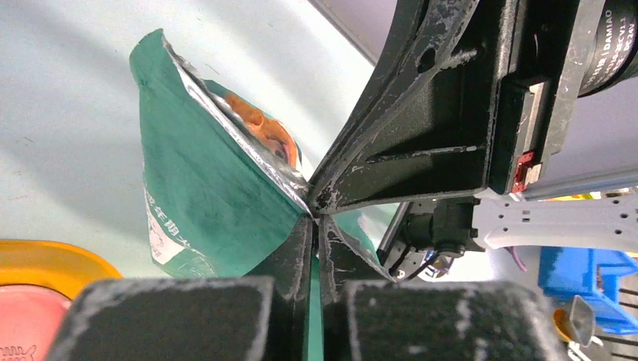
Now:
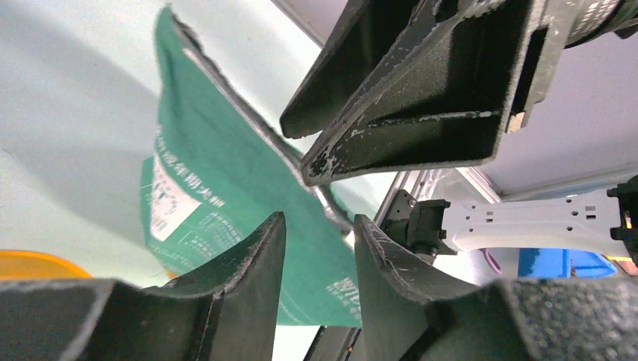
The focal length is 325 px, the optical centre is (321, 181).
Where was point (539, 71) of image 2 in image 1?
moved
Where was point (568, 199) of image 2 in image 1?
[615, 200]
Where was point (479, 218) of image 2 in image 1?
[514, 217]
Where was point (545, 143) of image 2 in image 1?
[574, 136]
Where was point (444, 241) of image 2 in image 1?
[475, 240]
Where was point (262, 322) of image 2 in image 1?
on the gripper
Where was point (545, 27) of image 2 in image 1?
moved
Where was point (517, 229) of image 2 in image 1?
[553, 227]
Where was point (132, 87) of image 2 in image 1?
hidden
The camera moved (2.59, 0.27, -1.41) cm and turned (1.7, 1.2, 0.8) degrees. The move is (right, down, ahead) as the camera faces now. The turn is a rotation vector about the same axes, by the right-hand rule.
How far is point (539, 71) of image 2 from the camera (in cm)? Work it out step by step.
Same point in image 1: it moved, so can't triangulate
Depth by eye ≈ 11.8 cm
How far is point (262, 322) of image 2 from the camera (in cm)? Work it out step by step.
Same point in image 1: it moves with the camera, so can't triangulate
Depth by eye ≈ 9.3 cm
